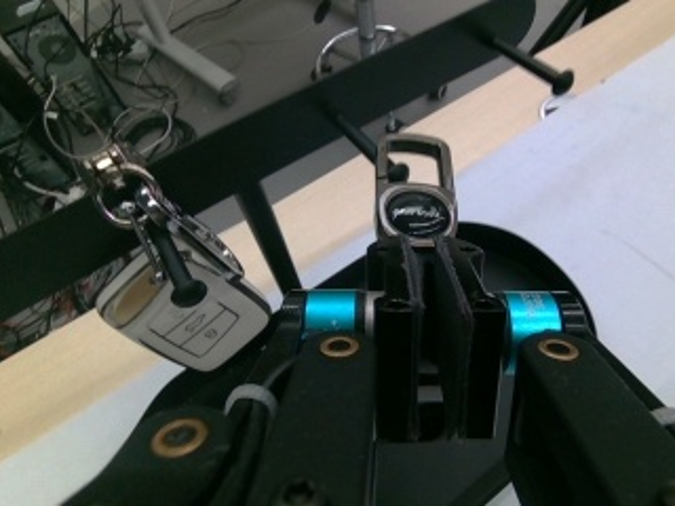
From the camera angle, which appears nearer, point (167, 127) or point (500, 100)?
point (500, 100)

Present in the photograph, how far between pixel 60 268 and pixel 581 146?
1.220 feet

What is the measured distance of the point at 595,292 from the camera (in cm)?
29.5

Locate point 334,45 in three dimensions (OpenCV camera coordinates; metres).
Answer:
(-0.006, -0.619, 1.367)

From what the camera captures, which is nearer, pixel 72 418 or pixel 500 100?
pixel 72 418

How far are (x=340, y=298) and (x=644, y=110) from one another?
1.358ft

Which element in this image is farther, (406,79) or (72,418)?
(72,418)

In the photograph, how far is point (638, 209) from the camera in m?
0.324

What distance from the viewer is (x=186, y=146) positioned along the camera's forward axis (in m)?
0.137

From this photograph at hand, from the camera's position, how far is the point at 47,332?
1073 millimetres

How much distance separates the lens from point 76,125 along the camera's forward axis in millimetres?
1413

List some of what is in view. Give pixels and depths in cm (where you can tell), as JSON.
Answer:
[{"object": "car key fob", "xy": [182, 310]}, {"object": "dark metal key clip", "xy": [414, 195]}, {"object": "black rack", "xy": [245, 135], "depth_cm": 14.4}]

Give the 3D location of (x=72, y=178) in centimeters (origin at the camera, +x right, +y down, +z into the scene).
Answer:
(-74.4, -21.2, 135.5)

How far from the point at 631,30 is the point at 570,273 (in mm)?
331

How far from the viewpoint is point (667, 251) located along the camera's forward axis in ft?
0.992

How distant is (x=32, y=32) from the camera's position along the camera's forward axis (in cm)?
121.6

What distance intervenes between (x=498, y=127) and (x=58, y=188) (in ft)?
4.277

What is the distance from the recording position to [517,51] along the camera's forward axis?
0.155m
